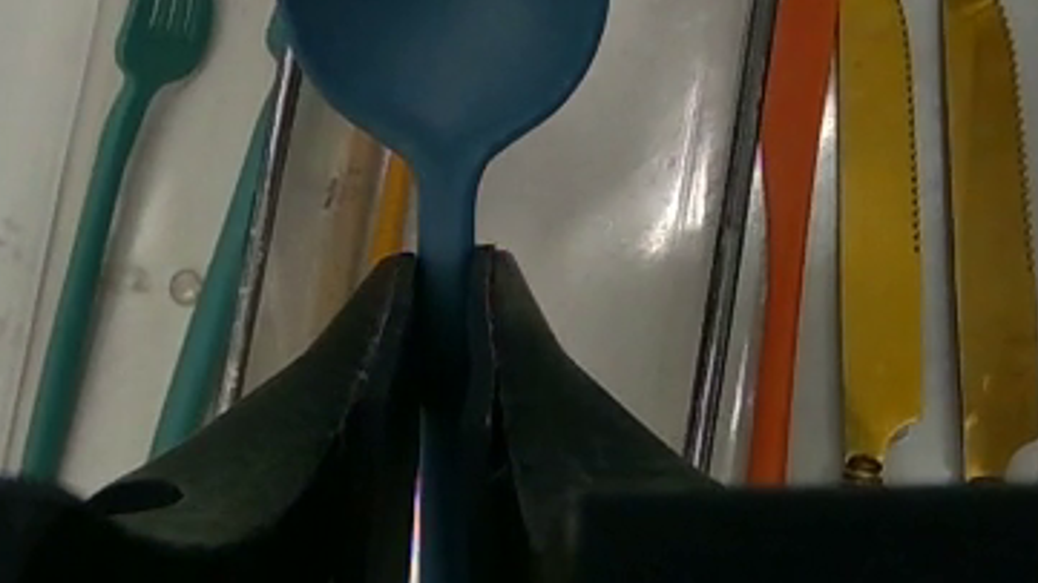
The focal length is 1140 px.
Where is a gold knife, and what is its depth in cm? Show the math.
Position in the image: (990, 213)
Opposite edges: (948, 206), (1029, 202)
Span in pixels = sqrt((1029 - 948)**2 + (206 - 202)**2) = 81 px
True span ~ 1.6 cm
Depth = focal length * true span / span in pixels = 1140 * 1.6 / 81 = 22.5 cm
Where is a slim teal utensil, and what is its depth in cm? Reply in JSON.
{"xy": [168, 27], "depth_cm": 25.7}
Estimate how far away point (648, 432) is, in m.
0.09
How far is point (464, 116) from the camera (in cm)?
13.7
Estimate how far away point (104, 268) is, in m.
0.27
